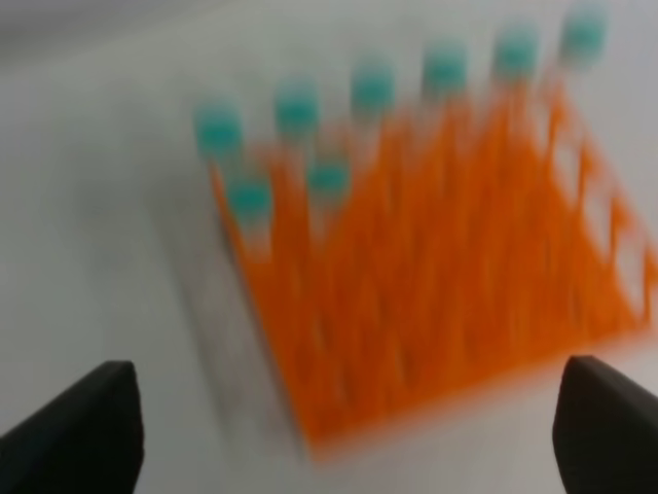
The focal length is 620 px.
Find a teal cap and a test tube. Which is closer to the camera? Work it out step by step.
Teal cap: at (517, 43), depth ≈ 46.3 cm
Test tube: at (250, 201), depth ≈ 39.6 cm
Compare the depths: 39.6 < 46.3
Closer: test tube
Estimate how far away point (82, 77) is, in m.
0.44
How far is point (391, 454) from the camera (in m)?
0.33
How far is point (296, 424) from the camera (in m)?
0.33
